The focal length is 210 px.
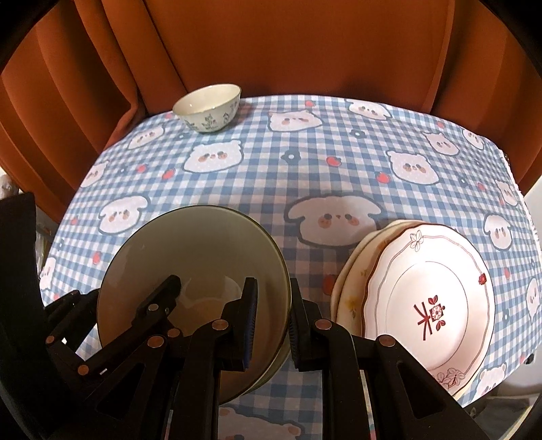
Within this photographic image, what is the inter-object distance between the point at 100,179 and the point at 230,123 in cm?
31.7

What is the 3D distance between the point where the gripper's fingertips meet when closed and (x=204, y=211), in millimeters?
67

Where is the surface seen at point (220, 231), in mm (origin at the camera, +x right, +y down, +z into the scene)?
(-33, -1, 138)

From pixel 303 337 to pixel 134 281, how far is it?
12.8cm

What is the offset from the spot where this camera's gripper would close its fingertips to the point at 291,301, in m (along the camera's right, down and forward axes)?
(0.009, -0.004, -0.035)

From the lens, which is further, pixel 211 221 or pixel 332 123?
pixel 332 123

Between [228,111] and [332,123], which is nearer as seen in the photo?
[228,111]

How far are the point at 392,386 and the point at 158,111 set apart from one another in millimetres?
632

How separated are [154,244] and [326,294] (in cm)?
16.7

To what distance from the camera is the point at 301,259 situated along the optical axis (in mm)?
224

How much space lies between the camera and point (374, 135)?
32.3 centimetres

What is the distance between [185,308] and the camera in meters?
0.151

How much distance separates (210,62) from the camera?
1.065ft

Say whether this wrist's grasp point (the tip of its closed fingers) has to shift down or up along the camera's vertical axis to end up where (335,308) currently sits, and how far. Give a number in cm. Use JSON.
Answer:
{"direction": "down", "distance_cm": 2.7}

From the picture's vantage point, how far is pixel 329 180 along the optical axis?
0.273 m

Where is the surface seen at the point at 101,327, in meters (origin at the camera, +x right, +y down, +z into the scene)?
(-0.107, 0.061, 0.090)

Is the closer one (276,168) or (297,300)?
(297,300)

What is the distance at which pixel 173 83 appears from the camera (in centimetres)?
35.8

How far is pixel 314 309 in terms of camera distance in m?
0.088

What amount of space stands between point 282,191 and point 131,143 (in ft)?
1.327

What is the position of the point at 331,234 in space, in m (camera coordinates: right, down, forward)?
(0.071, 0.002, 0.234)

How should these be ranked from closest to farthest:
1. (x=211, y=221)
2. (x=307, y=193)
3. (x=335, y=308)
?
1. (x=211, y=221)
2. (x=335, y=308)
3. (x=307, y=193)

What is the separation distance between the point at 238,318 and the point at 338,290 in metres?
0.113

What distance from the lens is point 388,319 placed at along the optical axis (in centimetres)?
15.7

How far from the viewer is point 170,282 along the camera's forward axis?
140 mm

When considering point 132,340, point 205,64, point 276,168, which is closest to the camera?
point 132,340

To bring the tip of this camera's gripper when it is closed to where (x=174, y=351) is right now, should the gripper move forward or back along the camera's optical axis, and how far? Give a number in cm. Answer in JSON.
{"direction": "back", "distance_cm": 6.5}
